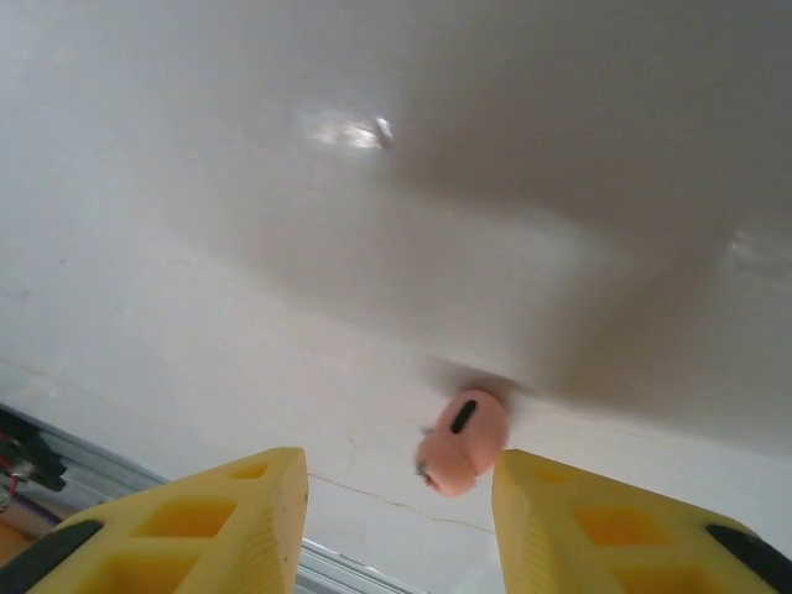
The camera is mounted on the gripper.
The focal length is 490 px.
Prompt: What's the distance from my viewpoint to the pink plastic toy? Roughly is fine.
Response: About 4 in.

